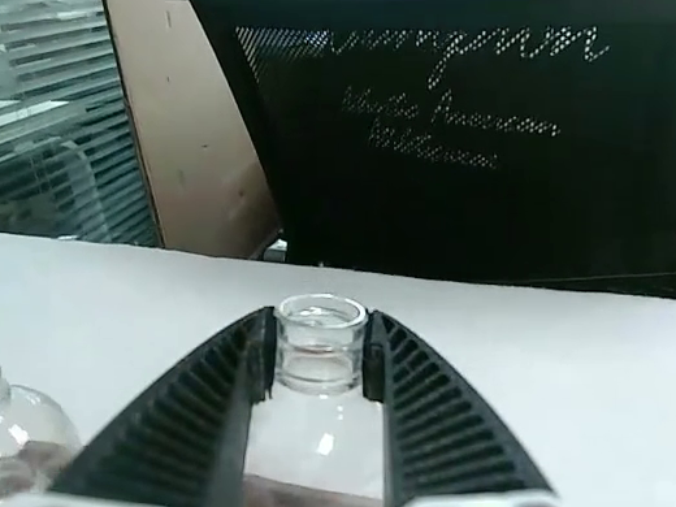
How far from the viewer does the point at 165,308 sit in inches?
17.03

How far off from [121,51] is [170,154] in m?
0.238

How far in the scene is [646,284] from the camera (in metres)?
0.495

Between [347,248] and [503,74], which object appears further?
[347,248]

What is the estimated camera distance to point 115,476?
8.6 cm

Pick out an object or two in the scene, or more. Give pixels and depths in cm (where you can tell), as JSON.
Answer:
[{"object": "black mesh chair", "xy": [490, 122]}, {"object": "brown panel", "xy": [185, 108], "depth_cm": 130.2}]

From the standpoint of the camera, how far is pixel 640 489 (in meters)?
0.260

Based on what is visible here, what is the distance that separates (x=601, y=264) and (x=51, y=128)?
90.3cm

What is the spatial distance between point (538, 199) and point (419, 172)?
96mm

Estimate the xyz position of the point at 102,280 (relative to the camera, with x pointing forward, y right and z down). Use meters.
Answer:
(0.486, -0.196, 0.022)

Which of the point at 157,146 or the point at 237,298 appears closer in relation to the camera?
the point at 237,298

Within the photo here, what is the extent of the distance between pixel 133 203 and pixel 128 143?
0.122 meters

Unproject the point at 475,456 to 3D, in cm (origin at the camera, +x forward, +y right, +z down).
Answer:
(9.2, 2.2, 3.2)

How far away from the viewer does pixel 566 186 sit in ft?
1.461

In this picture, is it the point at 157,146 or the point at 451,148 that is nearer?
the point at 451,148

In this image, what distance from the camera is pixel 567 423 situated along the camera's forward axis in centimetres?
30.1

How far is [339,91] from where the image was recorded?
47.9cm

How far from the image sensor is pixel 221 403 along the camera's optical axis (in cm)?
10.5
